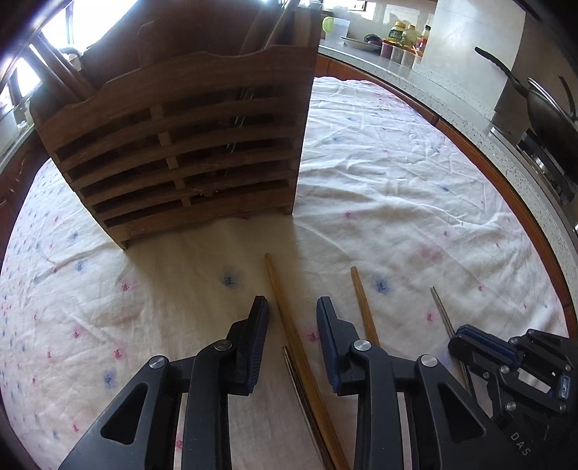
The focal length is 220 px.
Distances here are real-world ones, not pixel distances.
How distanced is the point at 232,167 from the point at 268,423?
0.470ft

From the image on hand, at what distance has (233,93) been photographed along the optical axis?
8.0 cm

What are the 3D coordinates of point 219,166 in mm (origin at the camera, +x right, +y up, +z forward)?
(-40, 45, 111)

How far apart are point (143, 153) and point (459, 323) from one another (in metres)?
0.231

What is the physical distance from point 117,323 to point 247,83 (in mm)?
157

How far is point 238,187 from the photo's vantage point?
13.5cm

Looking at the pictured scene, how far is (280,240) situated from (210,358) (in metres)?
0.094

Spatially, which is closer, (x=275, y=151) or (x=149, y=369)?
(x=149, y=369)

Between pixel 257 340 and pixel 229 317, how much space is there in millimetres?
36

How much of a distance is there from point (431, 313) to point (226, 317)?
0.136 meters

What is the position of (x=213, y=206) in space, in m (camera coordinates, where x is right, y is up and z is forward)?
(-0.052, 0.027, 0.136)

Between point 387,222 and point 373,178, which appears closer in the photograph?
point 387,222

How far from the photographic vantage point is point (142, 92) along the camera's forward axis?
0.061 m

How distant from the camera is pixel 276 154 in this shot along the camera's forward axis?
117 millimetres

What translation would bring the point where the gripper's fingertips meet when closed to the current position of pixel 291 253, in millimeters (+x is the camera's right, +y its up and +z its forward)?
(0, 31, 15)

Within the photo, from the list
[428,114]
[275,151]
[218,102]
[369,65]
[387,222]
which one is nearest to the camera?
[218,102]

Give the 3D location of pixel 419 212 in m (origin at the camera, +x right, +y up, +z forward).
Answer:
(0.117, 0.033, 0.179)

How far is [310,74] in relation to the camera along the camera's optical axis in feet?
0.263

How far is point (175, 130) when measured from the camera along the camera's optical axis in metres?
0.085

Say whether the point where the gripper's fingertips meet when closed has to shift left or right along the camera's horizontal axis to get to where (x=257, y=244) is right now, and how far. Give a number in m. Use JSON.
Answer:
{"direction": "left", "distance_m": 0.023}

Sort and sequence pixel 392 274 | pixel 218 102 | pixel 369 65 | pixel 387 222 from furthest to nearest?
pixel 369 65 → pixel 387 222 → pixel 392 274 → pixel 218 102

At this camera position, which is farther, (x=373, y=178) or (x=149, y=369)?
(x=373, y=178)

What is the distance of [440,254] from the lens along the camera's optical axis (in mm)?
157

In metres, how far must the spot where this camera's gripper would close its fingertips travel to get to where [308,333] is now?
0.020

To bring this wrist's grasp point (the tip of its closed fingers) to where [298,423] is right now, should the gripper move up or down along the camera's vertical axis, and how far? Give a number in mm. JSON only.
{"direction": "down", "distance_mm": 59}

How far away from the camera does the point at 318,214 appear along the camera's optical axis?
6.51 inches

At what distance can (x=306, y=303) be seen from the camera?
0.129 meters
